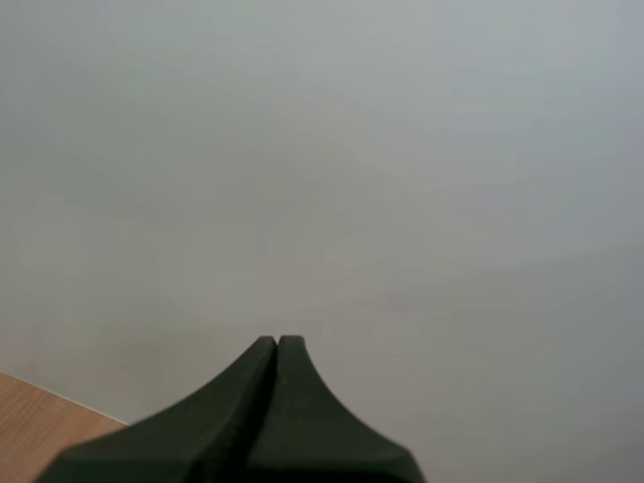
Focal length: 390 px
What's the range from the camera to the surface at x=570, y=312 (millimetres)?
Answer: 338 mm
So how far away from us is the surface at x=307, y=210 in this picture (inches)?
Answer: 14 in
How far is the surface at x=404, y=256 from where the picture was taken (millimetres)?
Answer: 348 mm
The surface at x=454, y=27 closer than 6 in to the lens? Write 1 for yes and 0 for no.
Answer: 0
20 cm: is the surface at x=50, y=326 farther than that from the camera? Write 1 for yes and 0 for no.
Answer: 1
